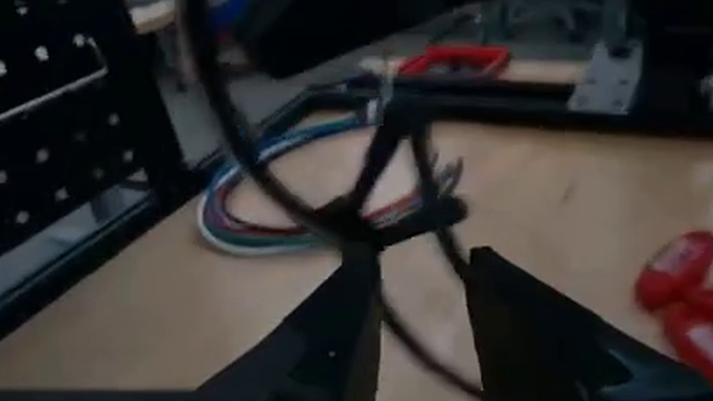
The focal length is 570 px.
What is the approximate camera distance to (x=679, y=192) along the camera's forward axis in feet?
1.281

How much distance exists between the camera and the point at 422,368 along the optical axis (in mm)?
295

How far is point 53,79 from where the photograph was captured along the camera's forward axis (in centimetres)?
40.2

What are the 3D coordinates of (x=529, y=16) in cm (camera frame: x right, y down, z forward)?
(101.6, -108.1, 323.9)

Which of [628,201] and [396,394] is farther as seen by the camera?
[628,201]

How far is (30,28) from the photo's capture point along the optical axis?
0.385 meters

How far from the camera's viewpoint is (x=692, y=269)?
1.001ft

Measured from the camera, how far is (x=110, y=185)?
45.3cm

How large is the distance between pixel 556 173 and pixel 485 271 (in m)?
0.369

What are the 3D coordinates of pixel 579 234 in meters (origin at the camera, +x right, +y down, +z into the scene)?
(0.148, 0.022, 0.369)

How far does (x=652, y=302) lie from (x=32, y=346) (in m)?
0.369

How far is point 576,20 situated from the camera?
10.141 ft

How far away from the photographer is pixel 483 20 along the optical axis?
3.366 m

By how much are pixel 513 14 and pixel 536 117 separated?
120.18 inches

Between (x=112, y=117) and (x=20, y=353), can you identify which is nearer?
(x=20, y=353)

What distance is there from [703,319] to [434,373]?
137 mm

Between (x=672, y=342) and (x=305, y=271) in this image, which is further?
(x=305, y=271)
